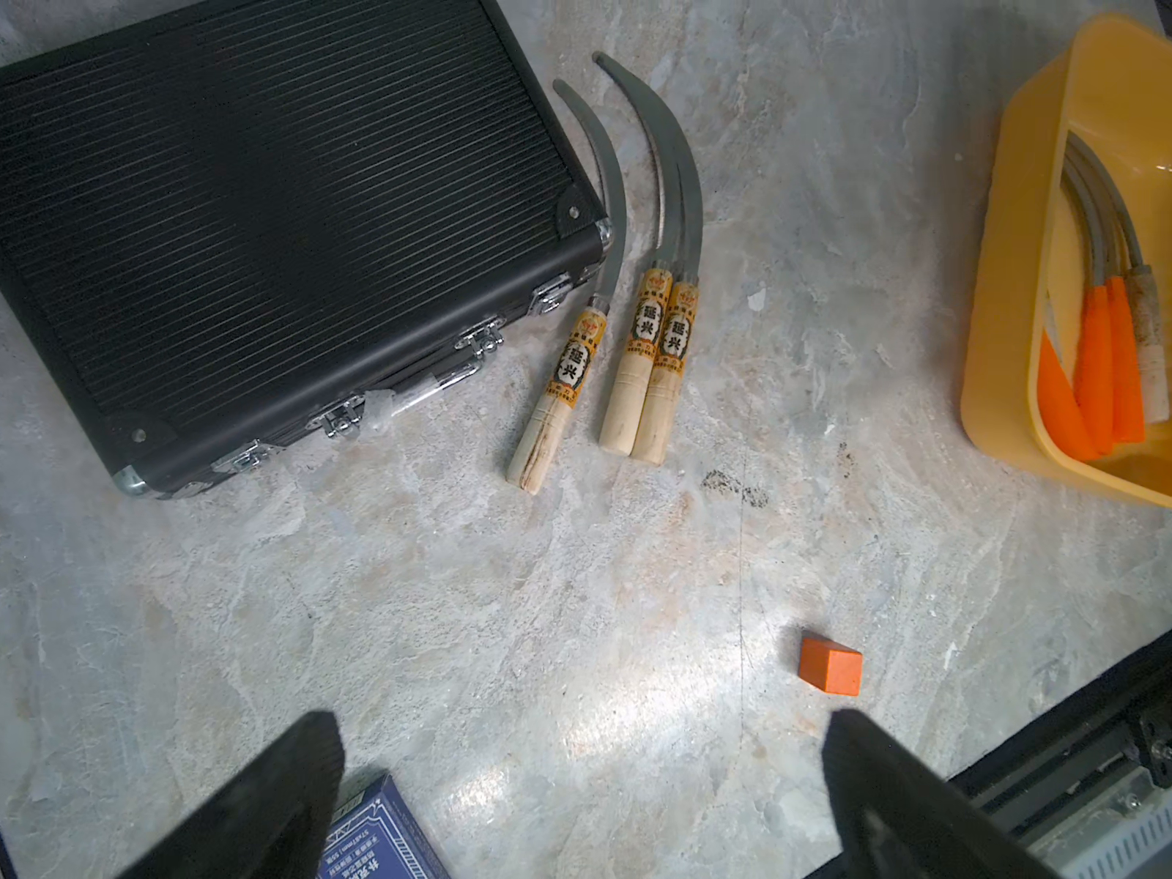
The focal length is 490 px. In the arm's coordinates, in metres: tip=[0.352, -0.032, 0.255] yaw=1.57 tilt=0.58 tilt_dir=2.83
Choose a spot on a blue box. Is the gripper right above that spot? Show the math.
Blue box: at (377, 847)
Spot straight below the gripper: (510, 558)
Gap right in the image ~ -0.079 m
Gap up in the image ~ -0.154 m
Image right, in the arm's axes = (cos(yaw), sin(yaw)) = (cos(1.57), sin(1.57)) = (0.001, 1.000)
Image up, in the arm's axes = (-sin(yaw), cos(yaw)) = (-1.000, 0.001)
Move = gap right * image right + gap up * image up = -0.079 * (0.001, 1.000) + (-0.154) * (-1.000, 0.001) = (0.154, -0.079) m
Target = tip + move = (0.352, -0.032) + (0.154, -0.079) = (0.506, -0.111) m
Length of the move = sqrt(0.154**2 + (-0.079)**2) = 0.173 m
Lined up (within 0.02 m)? 0.173 >= 0.02, so no
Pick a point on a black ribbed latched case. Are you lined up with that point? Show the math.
Black ribbed latched case: at (260, 196)
Spot straight below the gripper: (510, 558)
Gap right in the image ~ -0.136 m
Gap up in the image ~ 0.190 m
Image right, in the arm's axes = (cos(yaw), sin(yaw)) = (cos(1.57), sin(1.57)) = (0.001, 1.000)
Image up, in the arm's axes = (-sin(yaw), cos(yaw)) = (-1.000, 0.001)
Move = gap right * image right + gap up * image up = -0.136 * (0.001, 1.000) + 0.190 * (-1.000, 0.001) = (-0.190, -0.136) m
Target = tip + move = (0.352, -0.032) + (-0.190, -0.136) = (0.162, -0.168) m
Length of the move = sqrt((-0.190)**2 + (-0.136)**2) = 0.234 m
Lined up (within 0.02 m)? 0.234 >= 0.02, so no
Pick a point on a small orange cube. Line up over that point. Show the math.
Small orange cube: at (831, 666)
Spot straight below the gripper: (510, 558)
Gap right in the image ~ 0.229 m
Gap up in the image ~ -0.077 m
Image right, in the arm's axes = (cos(yaw), sin(yaw)) = (cos(1.57), sin(1.57)) = (0.001, 1.000)
Image up, in the arm's axes = (-sin(yaw), cos(yaw)) = (-1.000, 0.001)
Move = gap right * image right + gap up * image up = 0.229 * (0.001, 1.000) + (-0.077) * (-1.000, 0.001) = (0.077, 0.229) m
Target = tip + move = (0.352, -0.032) + (0.077, 0.229) = (0.429, 0.197) m
Length of the move = sqrt(0.077**2 + 0.229**2) = 0.242 m
Lined up to begin with (within 0.02 m)? 0.242 >= 0.02, so no
